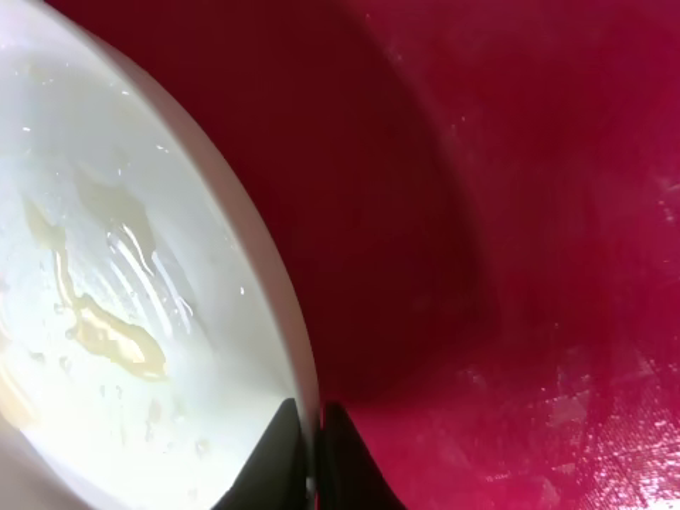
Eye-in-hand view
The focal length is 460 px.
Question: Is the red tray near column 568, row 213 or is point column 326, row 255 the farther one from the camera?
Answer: Point column 326, row 255.

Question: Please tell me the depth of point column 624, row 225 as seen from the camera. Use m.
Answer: Roughly 0.073 metres.

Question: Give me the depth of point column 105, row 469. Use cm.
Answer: Estimated at 14.8 centimetres.

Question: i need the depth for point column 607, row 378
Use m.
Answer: 0.081 metres from the camera.

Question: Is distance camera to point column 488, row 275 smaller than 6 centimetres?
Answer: Nope.

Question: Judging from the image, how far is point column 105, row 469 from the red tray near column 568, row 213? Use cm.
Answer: About 15.6 centimetres, straight-line.

